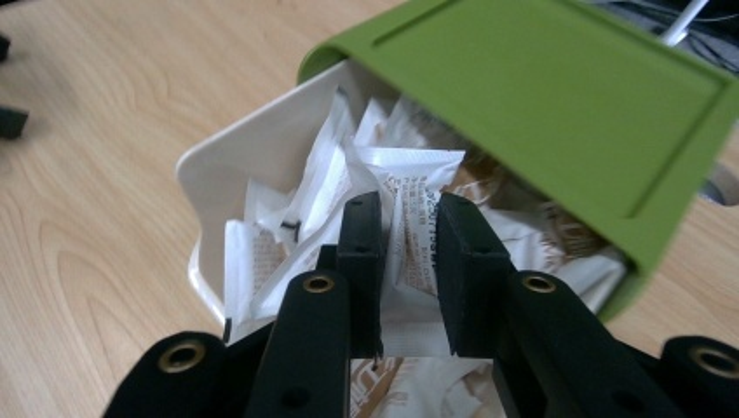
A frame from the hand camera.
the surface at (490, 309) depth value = 77 mm
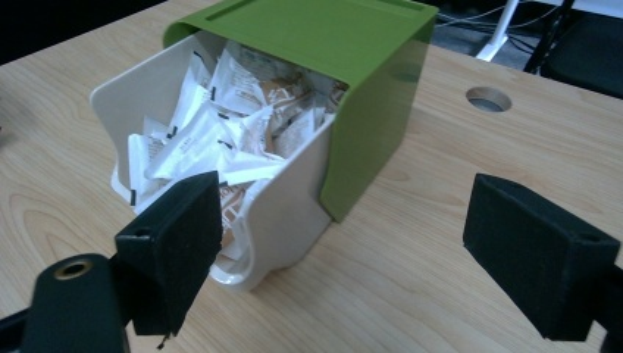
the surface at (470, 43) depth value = 1607 mm
